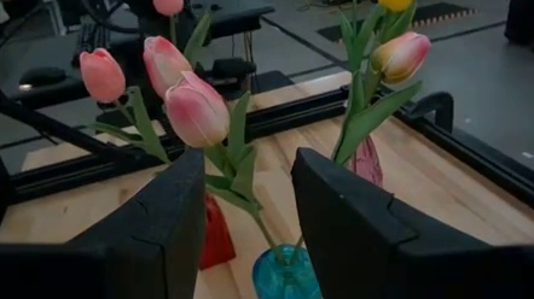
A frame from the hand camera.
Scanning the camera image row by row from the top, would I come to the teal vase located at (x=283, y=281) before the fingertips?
no
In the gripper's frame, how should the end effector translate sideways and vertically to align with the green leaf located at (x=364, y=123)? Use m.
right by 0.106 metres; down by 0.073 metres
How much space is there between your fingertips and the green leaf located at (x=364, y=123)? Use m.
0.228 metres
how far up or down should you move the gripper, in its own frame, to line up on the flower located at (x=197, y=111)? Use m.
down by 0.025 metres
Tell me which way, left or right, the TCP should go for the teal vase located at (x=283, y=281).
right
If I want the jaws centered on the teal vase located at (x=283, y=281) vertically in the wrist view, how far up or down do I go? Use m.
down by 0.231 metres
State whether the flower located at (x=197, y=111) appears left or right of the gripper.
left
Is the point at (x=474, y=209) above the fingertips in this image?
no
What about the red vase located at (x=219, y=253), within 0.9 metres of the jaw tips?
yes
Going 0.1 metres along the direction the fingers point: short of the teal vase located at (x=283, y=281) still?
yes
